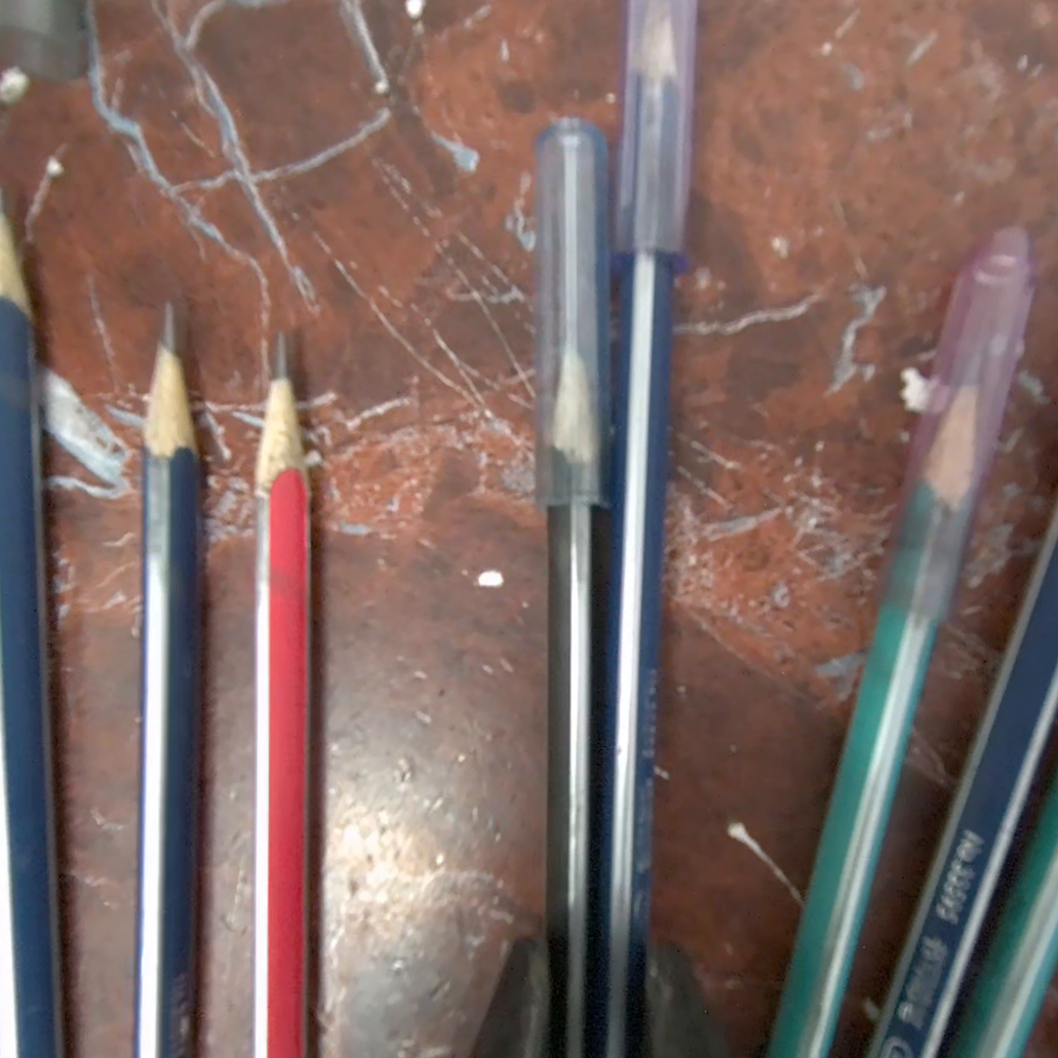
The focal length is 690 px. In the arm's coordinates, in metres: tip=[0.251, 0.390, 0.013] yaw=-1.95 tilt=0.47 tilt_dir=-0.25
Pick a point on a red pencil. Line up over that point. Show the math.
Red pencil: pixel (280, 990)
Spot straight below the gripper: (596, 970)
Offset right in the picture ≈ -0.044 m
Offset up in the picture ≈ -0.003 m
Picture right, in the arm's axes = (cos(yaw), sin(yaw)) = (cos(-1.95), sin(-1.95)) = (-0.370, -0.929)
Picture up, in the arm's axes = (-sin(yaw), cos(yaw)) = (0.929, -0.370)
Move = offset right * picture right + offset up * picture up = -0.044 * (-0.370, -0.929) + (-0.003) * (0.929, -0.370) = (0.013, 0.042) m
New position = tip + move = (0.251, 0.390) + (0.013, 0.042) = (0.264, 0.432) m
Length of the move = sqrt(0.013^2 + 0.042^2) = 0.044 m
Already lined up (within 0.02 m)? 0.044 >= 0.02, so no
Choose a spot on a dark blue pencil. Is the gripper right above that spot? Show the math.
Dark blue pencil: pixel (0, 306)
Spot straight below the gripper: (596, 970)
Offset right in the picture ≈ -0.083 m
Offset up in the picture ≈ 0.085 m
Picture right, in the arm's axes = (cos(yaw), sin(yaw)) = (cos(-1.95), sin(-1.95)) = (-0.370, -0.929)
Picture up, in the arm's axes = (-sin(yaw), cos(yaw)) = (0.929, -0.370)
Move = offset right * picture right + offset up * picture up = -0.083 * (-0.370, -0.929) + 0.085 * (0.929, -0.370) = (0.110, 0.046) m
New position = tip + move = (0.251, 0.390) + (0.110, 0.046) = (0.361, 0.436) m
Length of the move = sqrt(0.110^2 + 0.046^2) = 0.119 m
Lined up (within 0.02 m)? 0.119 >= 0.02, so no
